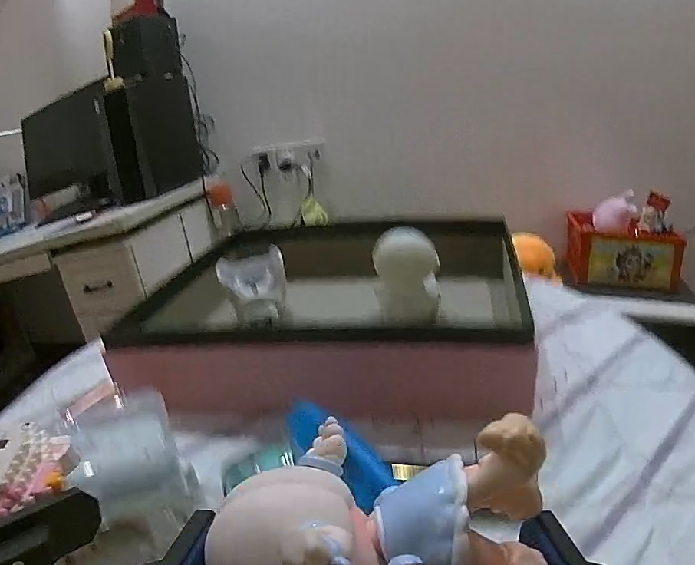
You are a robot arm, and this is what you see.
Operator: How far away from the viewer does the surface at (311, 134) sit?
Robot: 146 cm
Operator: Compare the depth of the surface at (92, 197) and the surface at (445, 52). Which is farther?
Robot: the surface at (92, 197)
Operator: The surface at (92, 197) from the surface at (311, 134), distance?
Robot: 84 cm
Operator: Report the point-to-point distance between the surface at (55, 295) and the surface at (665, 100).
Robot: 261 cm
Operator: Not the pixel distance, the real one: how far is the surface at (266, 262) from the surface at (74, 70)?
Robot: 179 cm
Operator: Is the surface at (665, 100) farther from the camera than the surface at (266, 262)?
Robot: yes
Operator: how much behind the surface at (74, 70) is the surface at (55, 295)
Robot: 49 cm
